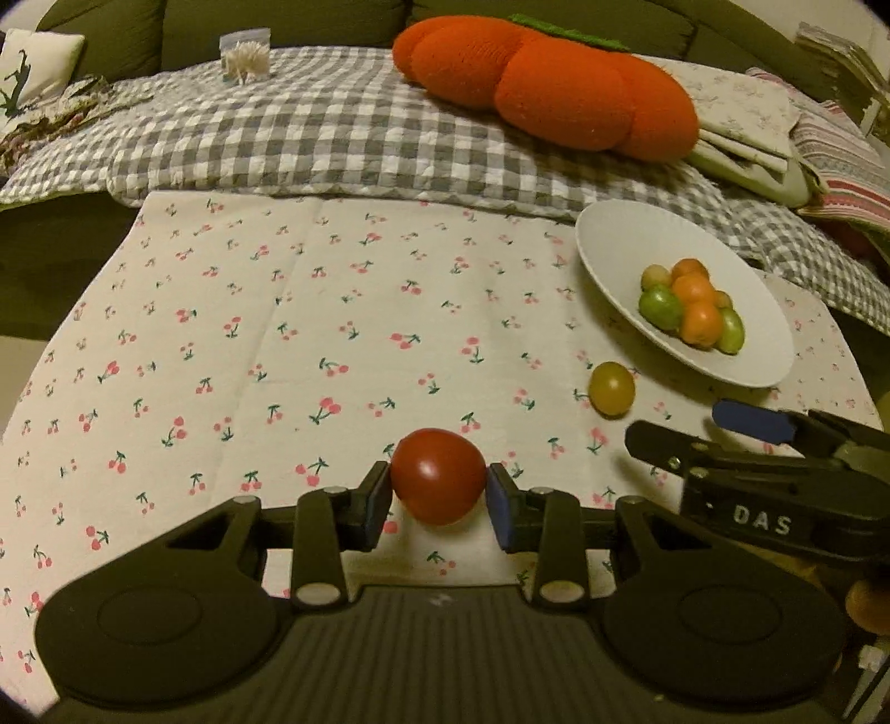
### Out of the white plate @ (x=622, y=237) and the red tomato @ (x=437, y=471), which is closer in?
The red tomato

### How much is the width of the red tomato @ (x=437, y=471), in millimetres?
36 mm

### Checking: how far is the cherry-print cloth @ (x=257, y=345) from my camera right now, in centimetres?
23.4 cm

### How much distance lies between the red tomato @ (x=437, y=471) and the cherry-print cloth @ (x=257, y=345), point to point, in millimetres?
153 mm

